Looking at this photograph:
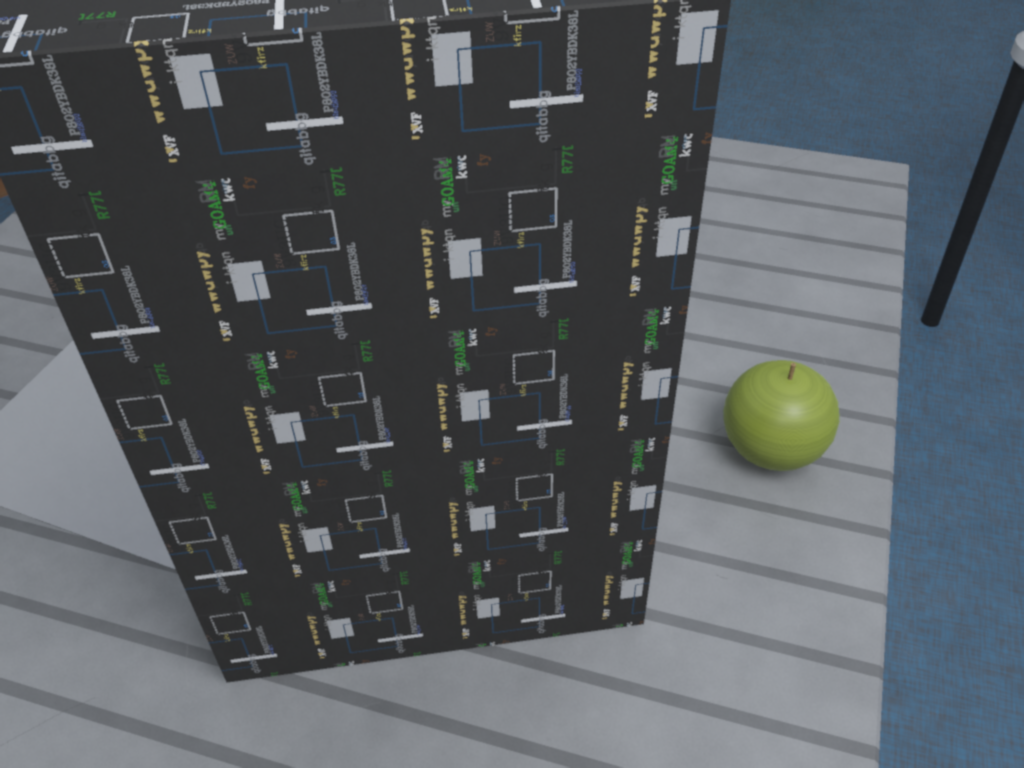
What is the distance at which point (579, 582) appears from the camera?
445 mm

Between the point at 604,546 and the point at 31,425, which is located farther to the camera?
the point at 31,425

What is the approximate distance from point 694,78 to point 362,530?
21.6 cm

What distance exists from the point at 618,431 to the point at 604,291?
70 millimetres

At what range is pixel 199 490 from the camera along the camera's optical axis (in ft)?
1.201

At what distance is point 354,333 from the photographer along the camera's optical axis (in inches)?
12.75

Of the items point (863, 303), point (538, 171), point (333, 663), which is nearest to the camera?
point (538, 171)

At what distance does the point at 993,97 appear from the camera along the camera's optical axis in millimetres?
2028

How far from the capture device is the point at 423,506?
392 millimetres

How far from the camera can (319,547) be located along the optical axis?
1.313ft

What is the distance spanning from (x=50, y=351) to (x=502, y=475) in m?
0.374

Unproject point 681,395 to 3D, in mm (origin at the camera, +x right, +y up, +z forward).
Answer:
(99, -7, 587)

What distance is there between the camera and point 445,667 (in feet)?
1.530

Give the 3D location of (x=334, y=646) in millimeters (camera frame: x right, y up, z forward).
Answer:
(-80, -118, 453)

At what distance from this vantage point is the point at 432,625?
0.452 m

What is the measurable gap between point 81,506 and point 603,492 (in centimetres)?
29.9

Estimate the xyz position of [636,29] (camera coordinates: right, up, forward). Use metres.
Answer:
(0.033, 0.093, 0.264)

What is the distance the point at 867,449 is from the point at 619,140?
1.090 feet

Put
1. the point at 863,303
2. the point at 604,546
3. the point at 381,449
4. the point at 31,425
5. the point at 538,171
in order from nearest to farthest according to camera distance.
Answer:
the point at 538,171 → the point at 381,449 → the point at 604,546 → the point at 31,425 → the point at 863,303

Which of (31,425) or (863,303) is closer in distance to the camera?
(31,425)

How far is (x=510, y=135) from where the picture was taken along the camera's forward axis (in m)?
0.281

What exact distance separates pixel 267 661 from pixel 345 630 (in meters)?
0.041
